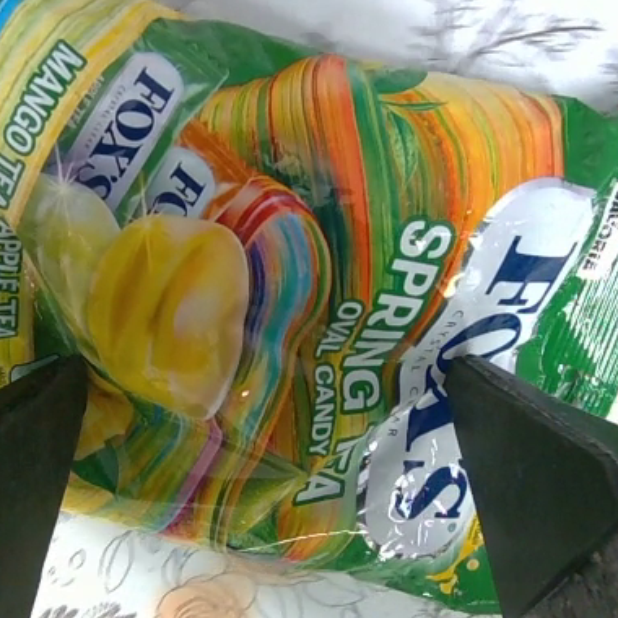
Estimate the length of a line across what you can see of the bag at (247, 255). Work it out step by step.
Real size ≈ 11.1 cm
Edge pixels: (170, 536), (305, 47)
Apparent size = √((305 − 170)² + (536 − 47)²) = 507 px
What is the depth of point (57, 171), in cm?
12.3
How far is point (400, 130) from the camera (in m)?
0.12
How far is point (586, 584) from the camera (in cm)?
8.7
